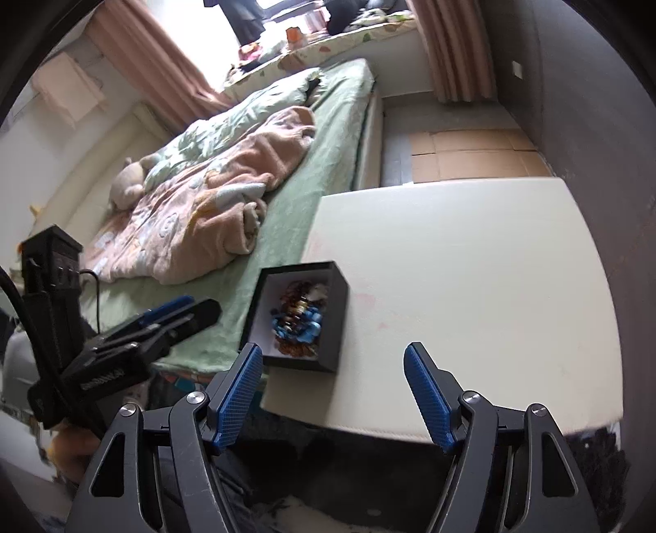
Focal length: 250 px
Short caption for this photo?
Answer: Robot grippers in a bedroom
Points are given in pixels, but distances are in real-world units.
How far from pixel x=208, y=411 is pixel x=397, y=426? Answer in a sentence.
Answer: The distance separating pixel x=397, y=426 and pixel x=208, y=411 is roughly 8.0 inches.
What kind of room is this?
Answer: It looks like a bedroom with a window.
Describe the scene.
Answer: A black gripper with blue ridged pads reaches toward a pale table, where a dark open box holds small shiny blue and brown items. Behind it is a bed with green bedding and a pink patterned blanket, beside a window with pinkish-brown curtains. Another black gripper arm is visible on the left, and flattened cardboard lies on the floor.
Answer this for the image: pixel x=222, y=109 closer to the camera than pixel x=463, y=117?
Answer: no
